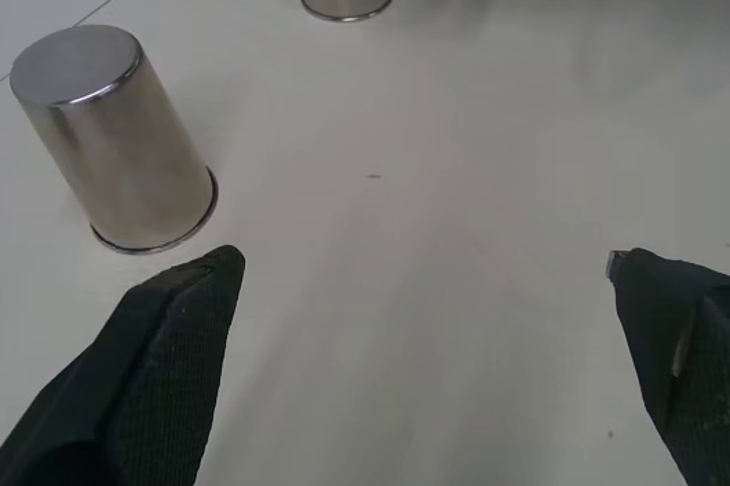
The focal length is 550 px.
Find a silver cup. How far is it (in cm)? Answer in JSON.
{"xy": [87, 88], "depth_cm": 18.4}
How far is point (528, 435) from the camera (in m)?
0.19
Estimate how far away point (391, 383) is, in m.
0.20
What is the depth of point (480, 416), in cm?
19.0
